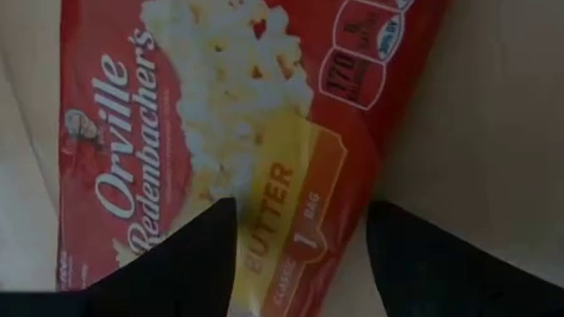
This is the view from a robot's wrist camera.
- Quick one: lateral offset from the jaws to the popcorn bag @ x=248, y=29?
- left: 1.6 centimetres
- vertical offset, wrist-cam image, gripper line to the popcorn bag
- up: 5.0 centimetres
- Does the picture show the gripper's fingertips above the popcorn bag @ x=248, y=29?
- no
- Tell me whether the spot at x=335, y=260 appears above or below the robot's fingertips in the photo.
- below
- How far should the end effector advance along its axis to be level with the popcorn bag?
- about 0.6 centimetres
